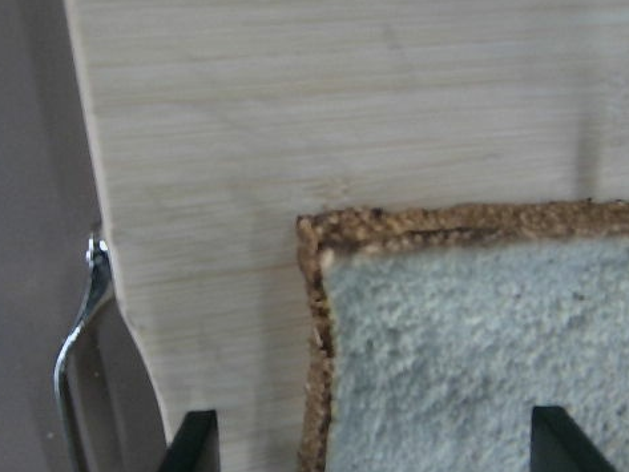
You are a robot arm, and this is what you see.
Query: Along the viewing direction, how far away is the point at (504, 142) (mm)?
Result: 143 millimetres
Query: Where in the image can you see the bread?
Result: (496, 382)
